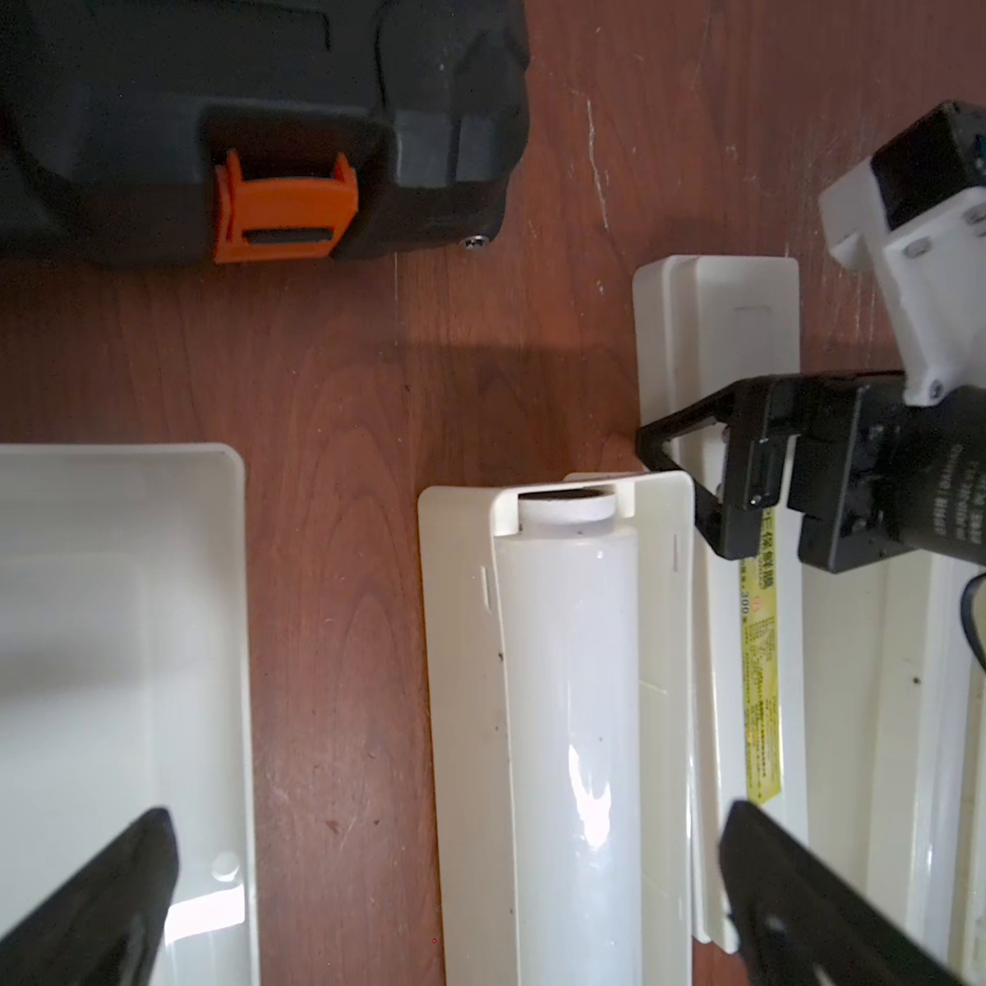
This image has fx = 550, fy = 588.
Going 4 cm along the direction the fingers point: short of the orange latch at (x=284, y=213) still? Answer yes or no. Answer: yes
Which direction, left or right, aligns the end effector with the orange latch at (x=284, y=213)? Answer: left
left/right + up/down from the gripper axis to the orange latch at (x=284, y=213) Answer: 4.4 cm left, 8.6 cm up
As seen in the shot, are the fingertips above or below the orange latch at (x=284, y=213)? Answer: below
